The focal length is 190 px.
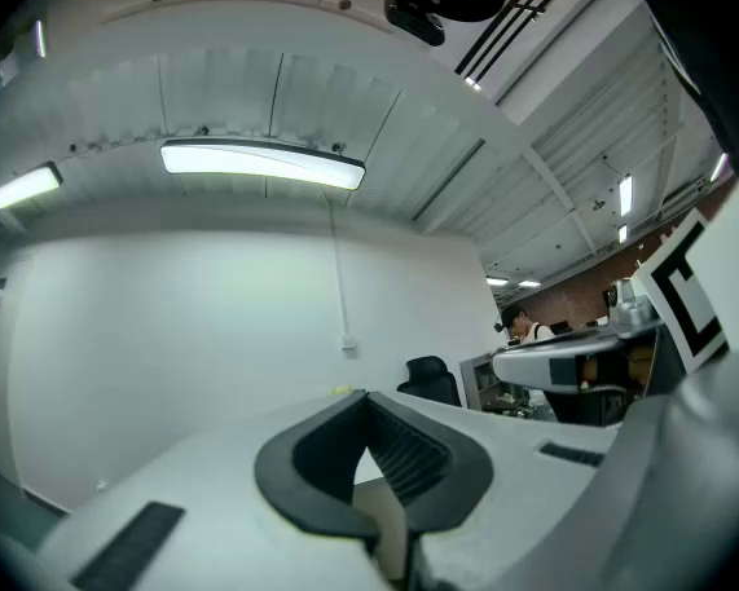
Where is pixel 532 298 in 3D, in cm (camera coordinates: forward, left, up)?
(480.0, -480.5, -5.5)

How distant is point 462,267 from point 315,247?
1.831 metres

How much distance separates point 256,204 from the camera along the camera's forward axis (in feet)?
4.912

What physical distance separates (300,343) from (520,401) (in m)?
1.961

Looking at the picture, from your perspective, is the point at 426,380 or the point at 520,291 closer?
the point at 426,380

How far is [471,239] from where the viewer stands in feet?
9.385

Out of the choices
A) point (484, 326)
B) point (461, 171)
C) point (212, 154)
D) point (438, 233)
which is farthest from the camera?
point (438, 233)

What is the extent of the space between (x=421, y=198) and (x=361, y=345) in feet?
5.497

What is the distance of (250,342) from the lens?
1057mm

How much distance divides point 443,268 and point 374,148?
1.422 metres

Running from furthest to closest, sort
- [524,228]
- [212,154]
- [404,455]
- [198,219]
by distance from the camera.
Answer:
[524,228], [198,219], [212,154], [404,455]

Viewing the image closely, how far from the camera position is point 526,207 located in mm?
2224

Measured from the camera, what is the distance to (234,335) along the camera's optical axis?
3.385ft

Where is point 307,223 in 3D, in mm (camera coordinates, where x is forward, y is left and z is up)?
(1629, 548, 645)

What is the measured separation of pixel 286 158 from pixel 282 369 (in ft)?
4.055

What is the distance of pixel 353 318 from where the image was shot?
1415 mm

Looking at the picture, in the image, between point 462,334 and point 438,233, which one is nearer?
point 462,334

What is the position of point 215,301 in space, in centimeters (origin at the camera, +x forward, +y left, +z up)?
(105.6, 98.4, -3.7)

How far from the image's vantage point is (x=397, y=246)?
1980mm

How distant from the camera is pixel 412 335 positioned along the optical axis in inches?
61.44

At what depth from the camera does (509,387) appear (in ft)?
5.229

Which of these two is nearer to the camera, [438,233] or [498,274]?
[438,233]

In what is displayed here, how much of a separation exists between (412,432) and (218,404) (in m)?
1.268
